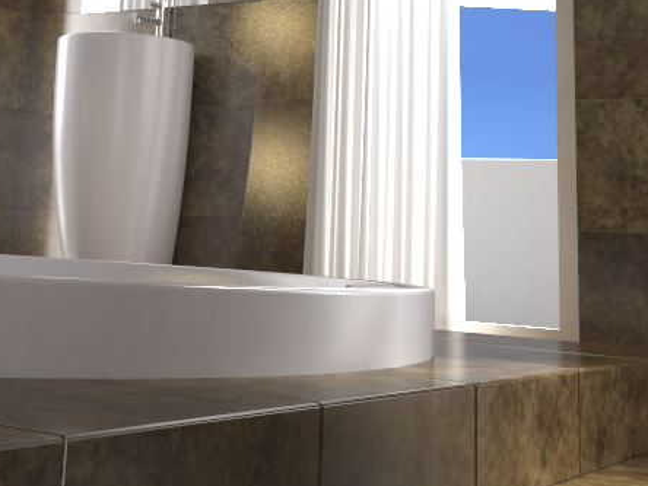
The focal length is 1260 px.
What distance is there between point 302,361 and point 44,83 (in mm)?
3439

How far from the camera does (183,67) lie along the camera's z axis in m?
4.05

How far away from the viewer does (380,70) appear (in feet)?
12.8

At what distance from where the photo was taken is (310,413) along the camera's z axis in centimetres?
111

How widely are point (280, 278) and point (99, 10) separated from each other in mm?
2307

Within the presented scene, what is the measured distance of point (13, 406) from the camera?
0.96m

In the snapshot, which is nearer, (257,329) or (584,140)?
(257,329)

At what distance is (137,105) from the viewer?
3.93m

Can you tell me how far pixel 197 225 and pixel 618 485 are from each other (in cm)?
272

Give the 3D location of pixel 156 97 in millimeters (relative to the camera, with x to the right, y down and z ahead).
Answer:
(-522, -447, 3961)

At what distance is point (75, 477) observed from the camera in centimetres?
84

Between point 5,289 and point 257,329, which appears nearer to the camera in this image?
point 5,289

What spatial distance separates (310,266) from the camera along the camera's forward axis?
13.0 feet

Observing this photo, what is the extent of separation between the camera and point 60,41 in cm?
403

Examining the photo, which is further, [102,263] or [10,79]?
[10,79]

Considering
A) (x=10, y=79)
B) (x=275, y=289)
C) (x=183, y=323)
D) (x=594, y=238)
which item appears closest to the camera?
(x=183, y=323)

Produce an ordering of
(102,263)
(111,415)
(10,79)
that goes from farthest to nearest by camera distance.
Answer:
(10,79) → (102,263) → (111,415)

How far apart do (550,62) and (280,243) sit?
595 inches

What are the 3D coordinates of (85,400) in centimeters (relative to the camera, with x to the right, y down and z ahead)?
(-19, 12, 102)

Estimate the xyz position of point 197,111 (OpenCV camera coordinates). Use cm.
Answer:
(-42, -43, 426)

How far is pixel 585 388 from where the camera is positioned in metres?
1.73

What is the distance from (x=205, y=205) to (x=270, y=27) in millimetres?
625

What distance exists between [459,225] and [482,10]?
1518 centimetres
